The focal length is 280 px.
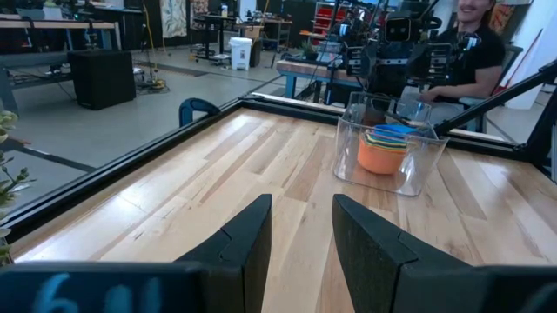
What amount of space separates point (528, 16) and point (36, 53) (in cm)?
508.3

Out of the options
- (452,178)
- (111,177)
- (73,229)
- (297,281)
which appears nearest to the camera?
(297,281)

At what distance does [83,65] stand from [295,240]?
10.780ft

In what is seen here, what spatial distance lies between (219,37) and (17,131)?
133.60 inches

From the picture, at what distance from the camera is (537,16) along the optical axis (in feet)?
9.68

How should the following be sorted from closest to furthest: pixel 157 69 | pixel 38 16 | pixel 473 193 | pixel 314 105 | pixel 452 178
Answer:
pixel 473 193 < pixel 452 178 < pixel 314 105 < pixel 38 16 < pixel 157 69

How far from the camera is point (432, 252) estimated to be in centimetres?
6.3

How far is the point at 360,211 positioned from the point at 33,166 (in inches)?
101.25

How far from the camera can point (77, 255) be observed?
0.29 metres

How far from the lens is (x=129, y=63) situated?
3.17 metres

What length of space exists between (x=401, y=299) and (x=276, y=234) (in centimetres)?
30.0

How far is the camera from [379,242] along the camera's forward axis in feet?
0.23

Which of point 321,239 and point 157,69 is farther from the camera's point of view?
point 157,69

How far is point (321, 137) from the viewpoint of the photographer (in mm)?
657

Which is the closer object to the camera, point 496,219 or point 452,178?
point 496,219

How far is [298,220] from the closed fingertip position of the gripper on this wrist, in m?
0.28

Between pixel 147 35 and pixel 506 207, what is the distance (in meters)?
4.58

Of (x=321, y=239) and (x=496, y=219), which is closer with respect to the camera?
(x=321, y=239)

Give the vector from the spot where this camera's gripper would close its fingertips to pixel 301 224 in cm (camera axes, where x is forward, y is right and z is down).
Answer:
(26.3, 1.8, 6.8)

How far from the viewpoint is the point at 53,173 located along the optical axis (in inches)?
75.25

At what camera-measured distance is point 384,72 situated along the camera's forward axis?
0.56 metres

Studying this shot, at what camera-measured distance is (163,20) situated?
421.2cm

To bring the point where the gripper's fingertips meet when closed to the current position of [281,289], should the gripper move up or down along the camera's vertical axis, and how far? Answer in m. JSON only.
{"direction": "down", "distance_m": 0.110}

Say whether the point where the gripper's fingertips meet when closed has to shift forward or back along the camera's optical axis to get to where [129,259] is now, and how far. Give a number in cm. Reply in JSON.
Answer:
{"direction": "forward", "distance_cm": 18.3}

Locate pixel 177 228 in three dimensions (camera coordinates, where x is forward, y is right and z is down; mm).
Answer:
(342, -125, 84)

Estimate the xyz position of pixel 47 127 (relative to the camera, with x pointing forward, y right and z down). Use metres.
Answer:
(2.533, -2.114, -0.288)

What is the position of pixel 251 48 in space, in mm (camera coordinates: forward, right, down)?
(4776, -480, -1882)
